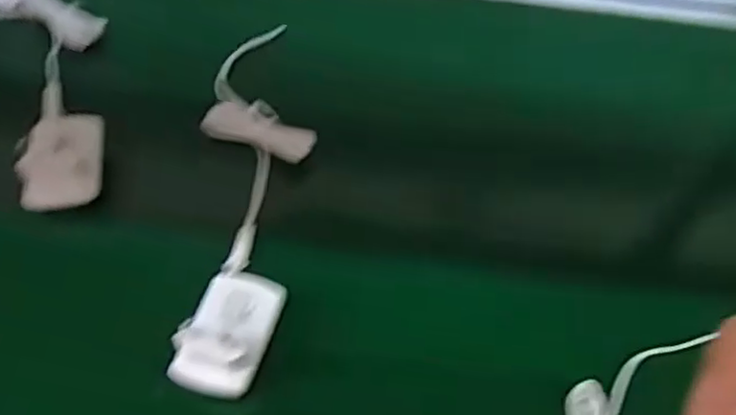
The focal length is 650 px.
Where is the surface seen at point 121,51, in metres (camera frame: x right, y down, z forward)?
(-0.186, -0.118, 0.494)

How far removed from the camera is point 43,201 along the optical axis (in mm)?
385

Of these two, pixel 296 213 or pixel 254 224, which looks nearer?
pixel 254 224

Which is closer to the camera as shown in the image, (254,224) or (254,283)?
(254,283)

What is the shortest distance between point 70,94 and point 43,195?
3.74 inches

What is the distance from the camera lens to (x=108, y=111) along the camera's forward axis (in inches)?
18.02

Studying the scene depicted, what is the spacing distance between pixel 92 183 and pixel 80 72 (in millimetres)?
116

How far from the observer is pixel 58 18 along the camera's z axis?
18.92 inches

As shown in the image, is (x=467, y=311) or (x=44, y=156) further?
(x=467, y=311)

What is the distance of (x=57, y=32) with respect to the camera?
1.563 ft

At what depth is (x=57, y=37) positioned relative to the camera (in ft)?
1.56

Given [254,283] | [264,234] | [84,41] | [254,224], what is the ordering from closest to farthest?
[254,283] < [254,224] < [264,234] < [84,41]

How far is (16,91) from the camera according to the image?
0.54 m

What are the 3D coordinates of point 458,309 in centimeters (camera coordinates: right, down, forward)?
(7.1, 8.0, 50.9)

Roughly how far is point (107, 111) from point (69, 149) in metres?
0.09

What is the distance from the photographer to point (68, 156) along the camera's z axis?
1.233ft

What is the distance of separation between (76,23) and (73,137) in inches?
5.79

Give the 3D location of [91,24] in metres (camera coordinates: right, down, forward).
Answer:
(-0.206, -0.136, 0.488)

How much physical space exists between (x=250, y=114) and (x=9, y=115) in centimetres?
23.6

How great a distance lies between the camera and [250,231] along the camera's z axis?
15.36 inches

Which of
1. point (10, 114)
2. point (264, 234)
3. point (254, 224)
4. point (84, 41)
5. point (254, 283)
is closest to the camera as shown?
point (254, 283)

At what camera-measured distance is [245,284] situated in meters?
0.35
